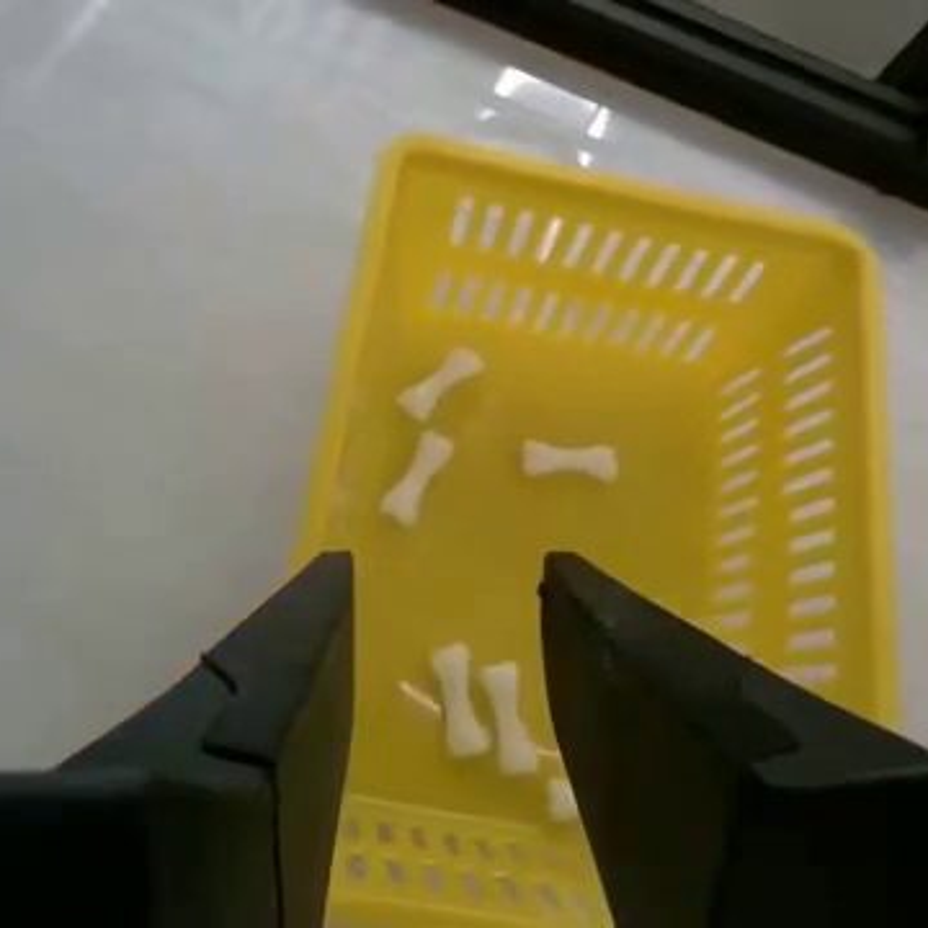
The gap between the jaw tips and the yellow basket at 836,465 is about 11 centimetres.
